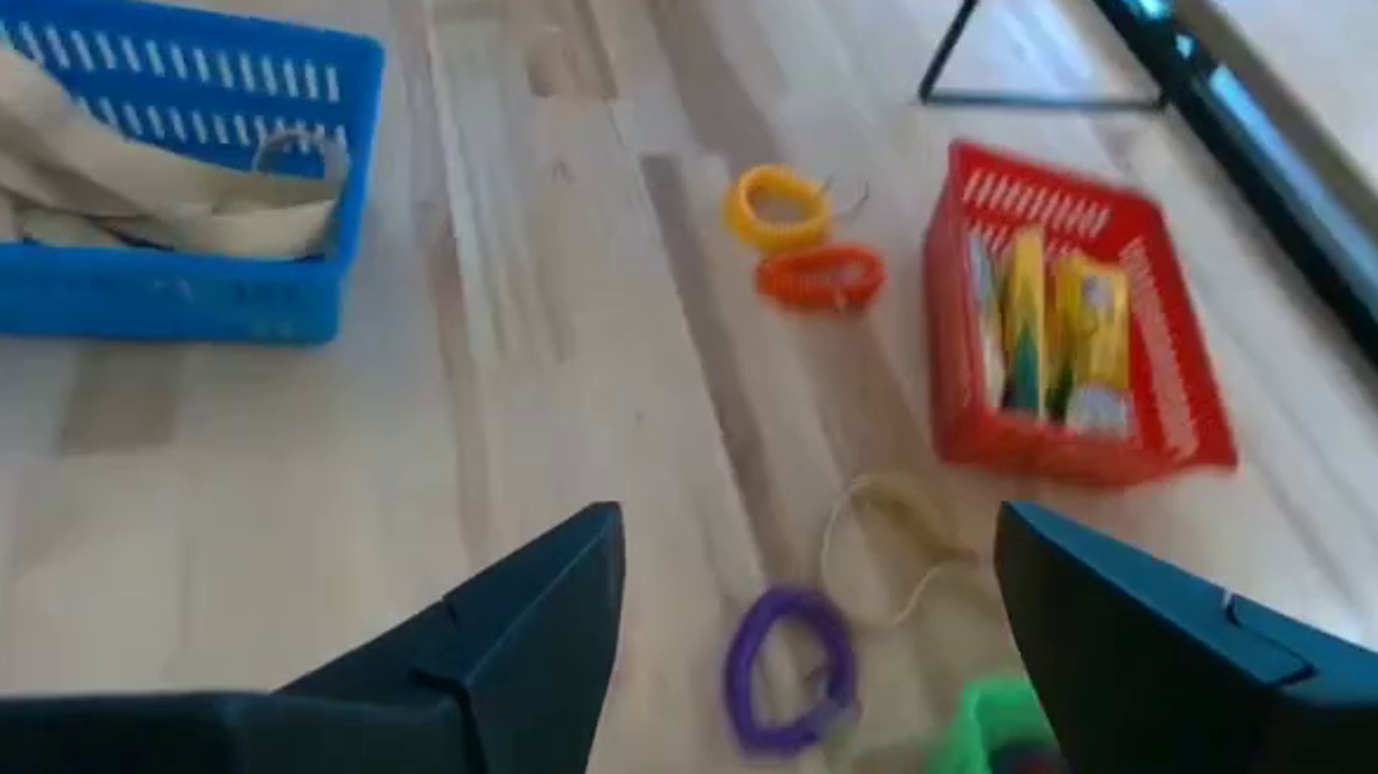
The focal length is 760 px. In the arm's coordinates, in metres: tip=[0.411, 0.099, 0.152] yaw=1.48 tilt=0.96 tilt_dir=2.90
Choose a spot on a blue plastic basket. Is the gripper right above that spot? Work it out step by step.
Blue plastic basket: at (198, 78)
Going straight down, the gripper lands at: (675, 731)
Gap right in the image ≈ -0.195 m
Gap up in the image ≈ 0.205 m
Image right, in the arm's axes = (cos(yaw), sin(yaw)) = (cos(1.48), sin(1.48)) = (0.091, 0.996)
Image up, in the arm's axes = (-sin(yaw), cos(yaw)) = (-0.996, 0.091)
Move = gap right × image right + gap up × image up = -0.195 × (0.091, 0.996) + 0.205 × (-0.996, 0.091) = (-0.222, -0.176) m
Goal = tip + move = (0.411, 0.099) + (-0.222, -0.176) = (0.189, -0.077) m
Distance to move = √((-0.222)² + (-0.176)²) = 0.283 m
Lined up (within 0.02 m)? 0.283 ≥ 0.02, so no
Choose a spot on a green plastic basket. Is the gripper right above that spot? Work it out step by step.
Green plastic basket: at (1002, 716)
Going straight down, the gripper lands at: (675, 731)
Gap right in the image ≈ 0.097 m
Gap up in the image ≈ 0.004 m
Image right, in the arm's axes = (cos(yaw), sin(yaw)) = (cos(1.48), sin(1.48)) = (0.091, 0.996)
Image up, in the arm's axes = (-sin(yaw), cos(yaw)) = (-0.996, 0.091)
Move = gap right × image right + gap up × image up = 0.097 × (0.091, 0.996) + 0.004 × (-0.996, 0.091) = (0.005, 0.097) m
Goal = tip + move = (0.411, 0.099) + (0.005, 0.097) = (0.416, 0.196) m
Distance to move = √(0.005² + 0.097²) = 0.097 m
Lined up (within 0.02 m)? 0.097 ≥ 0.02, so no
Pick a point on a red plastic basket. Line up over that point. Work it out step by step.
Red plastic basket: at (1007, 194)
Going straight down, the gripper lands at: (675, 731)
Gap right in the image ≈ 0.143 m
Gap up in the image ≈ 0.242 m
Image right, in the arm's axes = (cos(yaw), sin(yaw)) = (cos(1.48), sin(1.48)) = (0.091, 0.996)
Image up, in the arm's axes = (-sin(yaw), cos(yaw)) = (-0.996, 0.091)
Move = gap right × image right + gap up × image up = 0.143 × (0.091, 0.996) + 0.242 × (-0.996, 0.091) = (-0.228, 0.164) m
Goal = tip + move = (0.411, 0.099) + (-0.228, 0.164) = (0.183, 0.263) m
Distance to move = √((-0.228)² + 0.164²) = 0.281 m
Lined up before the move (within 0.02 m)? 0.281 ≥ 0.02, so no
